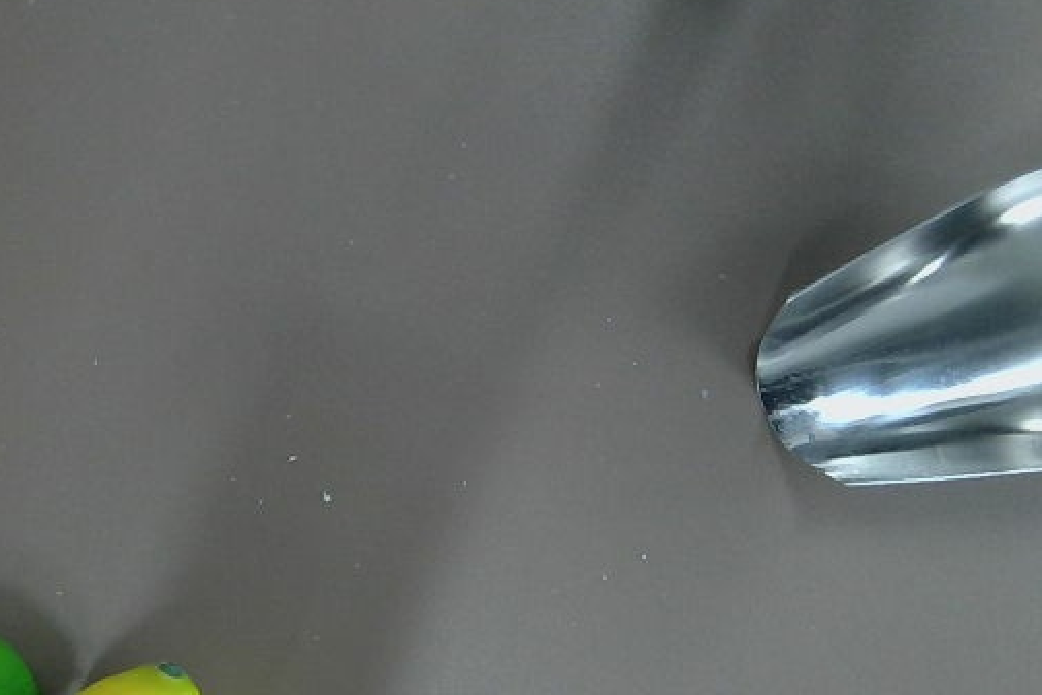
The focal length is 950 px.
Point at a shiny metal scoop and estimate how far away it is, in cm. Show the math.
Pixel: (950, 357)
Edge pixels: (931, 219), (946, 479)
Size in pixels = √((946 − 931)² + (479 − 219)²) = 260 px
Real size ≈ 8.9 cm
Distance from the camera = focal length × real size ÷ size in pixels = 950 × 8.9 ÷ 260 = 32.5 cm
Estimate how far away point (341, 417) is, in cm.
35.2
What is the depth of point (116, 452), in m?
0.356
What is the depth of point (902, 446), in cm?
33.0
